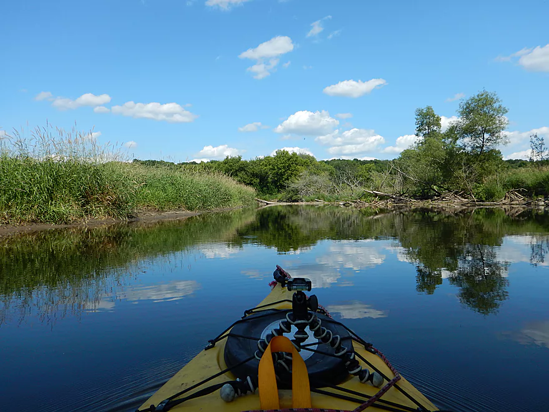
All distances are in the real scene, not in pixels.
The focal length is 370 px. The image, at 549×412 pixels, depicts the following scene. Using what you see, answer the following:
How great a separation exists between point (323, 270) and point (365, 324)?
104 inches

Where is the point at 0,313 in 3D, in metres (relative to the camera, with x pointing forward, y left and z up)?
(4.45, 3.26, -1.28)

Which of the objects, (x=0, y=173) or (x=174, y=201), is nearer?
(x=0, y=173)

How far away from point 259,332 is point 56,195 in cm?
1229

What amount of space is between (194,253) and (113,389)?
5.72m

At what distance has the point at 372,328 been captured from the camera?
12.7 ft

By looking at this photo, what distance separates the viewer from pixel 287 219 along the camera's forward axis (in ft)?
63.6

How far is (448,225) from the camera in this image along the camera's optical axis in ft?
45.7

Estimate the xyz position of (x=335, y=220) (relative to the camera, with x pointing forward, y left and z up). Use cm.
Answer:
(1838, -303, -69)

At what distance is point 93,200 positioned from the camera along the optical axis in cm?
1371

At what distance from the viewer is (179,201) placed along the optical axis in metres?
20.7

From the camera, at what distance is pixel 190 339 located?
3.63m

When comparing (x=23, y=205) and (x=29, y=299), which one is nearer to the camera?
(x=29, y=299)

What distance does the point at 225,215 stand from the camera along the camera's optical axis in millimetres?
21609

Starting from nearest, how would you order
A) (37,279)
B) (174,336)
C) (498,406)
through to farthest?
(498,406), (174,336), (37,279)

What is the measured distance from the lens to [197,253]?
8.55m

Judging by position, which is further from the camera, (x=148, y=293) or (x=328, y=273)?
(x=328, y=273)

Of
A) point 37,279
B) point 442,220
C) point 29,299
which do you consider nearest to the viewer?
point 29,299

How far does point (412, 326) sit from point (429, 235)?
7.96m

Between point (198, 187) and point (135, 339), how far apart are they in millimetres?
18956

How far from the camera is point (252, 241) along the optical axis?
10438mm

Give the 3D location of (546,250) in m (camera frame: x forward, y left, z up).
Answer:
(8.29, -6.06, -0.98)

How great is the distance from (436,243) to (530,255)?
2157mm
